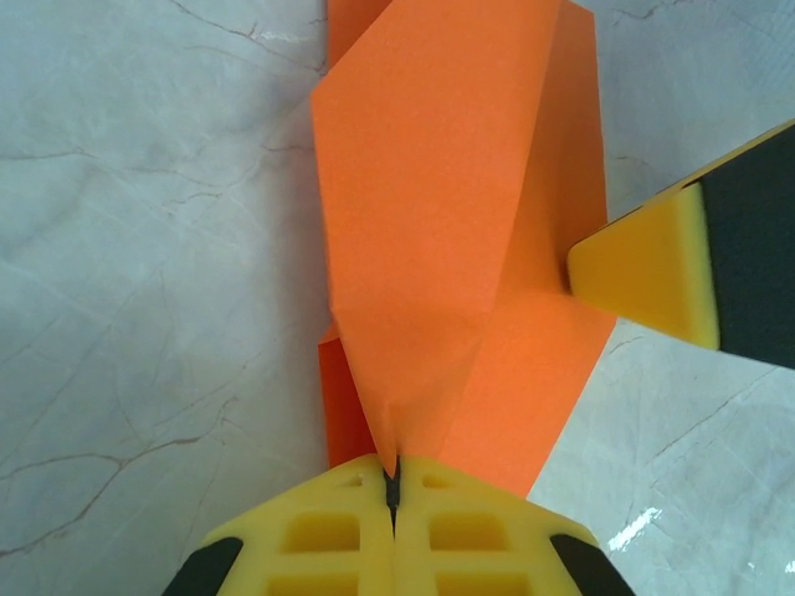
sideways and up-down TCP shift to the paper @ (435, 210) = 0 inches right / 2 inches up
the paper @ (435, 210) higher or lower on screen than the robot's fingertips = higher
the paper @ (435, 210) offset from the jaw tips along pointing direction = 1 inch
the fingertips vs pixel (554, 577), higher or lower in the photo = higher
